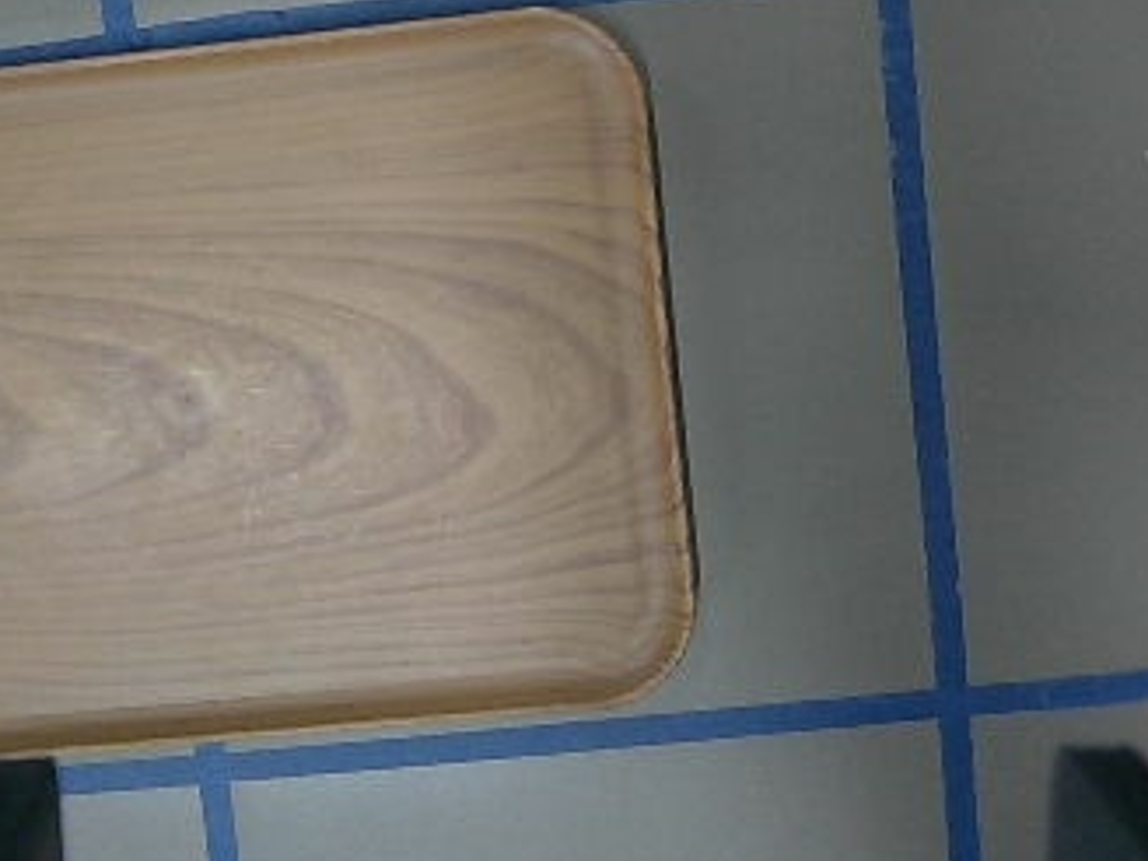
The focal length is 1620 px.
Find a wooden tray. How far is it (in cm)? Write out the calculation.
Location: (194, 390)
Edge pixels: (152, 53), (228, 731)
Apparent size = sqrt((228 - 152)^2 + (731 - 53)^2) = 682 px
Actual size: about 22.4 cm
Distance from the camera = focal length * actual size / apparent size = 1620 * 22.4 / 682 = 53.2 cm
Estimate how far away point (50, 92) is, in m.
0.521
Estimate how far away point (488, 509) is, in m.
0.524
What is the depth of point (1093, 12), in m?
0.503
